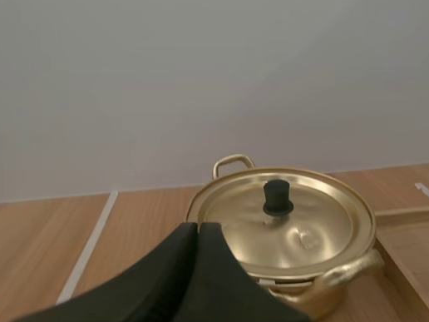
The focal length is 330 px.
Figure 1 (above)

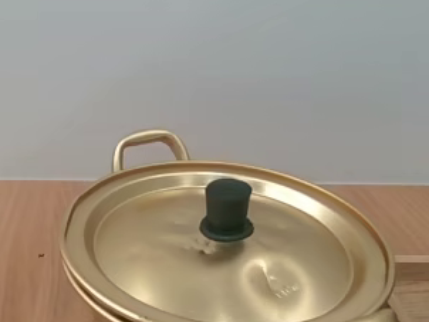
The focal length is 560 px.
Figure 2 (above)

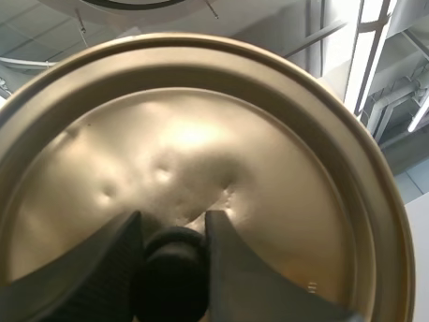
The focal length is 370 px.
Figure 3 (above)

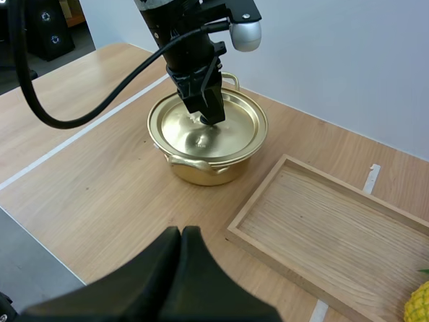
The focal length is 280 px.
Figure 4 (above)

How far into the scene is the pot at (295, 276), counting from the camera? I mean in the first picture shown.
Roughly 0.219 m.
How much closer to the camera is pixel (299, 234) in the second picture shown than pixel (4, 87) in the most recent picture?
1.648 m.
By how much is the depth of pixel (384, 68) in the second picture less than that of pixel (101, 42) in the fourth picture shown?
0.323 m.
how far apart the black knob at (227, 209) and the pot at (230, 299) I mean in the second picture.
Roughly 0.048 m.
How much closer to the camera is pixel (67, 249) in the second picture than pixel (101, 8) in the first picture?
0.136 m.
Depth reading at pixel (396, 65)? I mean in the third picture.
Roughly 3.214 m.
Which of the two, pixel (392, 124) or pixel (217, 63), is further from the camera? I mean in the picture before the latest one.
Pixel (392, 124).
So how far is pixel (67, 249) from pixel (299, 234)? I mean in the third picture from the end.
Roughly 0.123 m.
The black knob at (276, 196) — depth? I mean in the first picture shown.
Roughly 0.279 m.
